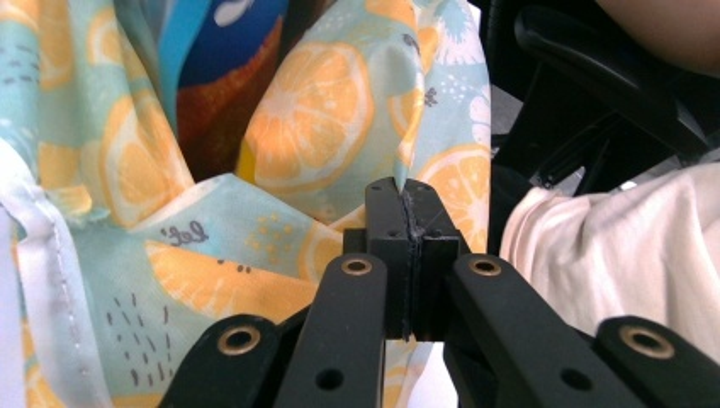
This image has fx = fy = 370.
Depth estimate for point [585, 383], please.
4.9 centimetres

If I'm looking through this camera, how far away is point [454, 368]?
7.9 centimetres

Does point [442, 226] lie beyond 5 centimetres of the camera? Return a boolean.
true

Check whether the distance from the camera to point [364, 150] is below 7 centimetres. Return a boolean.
false

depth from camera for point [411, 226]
8.8 centimetres

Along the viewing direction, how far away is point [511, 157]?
51.8 centimetres

